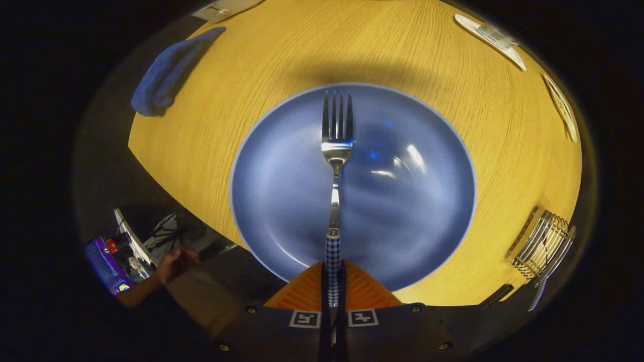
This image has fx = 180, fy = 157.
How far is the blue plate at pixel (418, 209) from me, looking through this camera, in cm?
13.6 centimeters.
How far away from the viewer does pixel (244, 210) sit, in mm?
160 millimeters.
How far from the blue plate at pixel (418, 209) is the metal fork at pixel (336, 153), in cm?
8.8 centimeters.
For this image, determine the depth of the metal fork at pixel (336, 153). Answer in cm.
13.7 centimeters.
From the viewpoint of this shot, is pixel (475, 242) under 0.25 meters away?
Yes.
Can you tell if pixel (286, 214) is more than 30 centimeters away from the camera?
No.
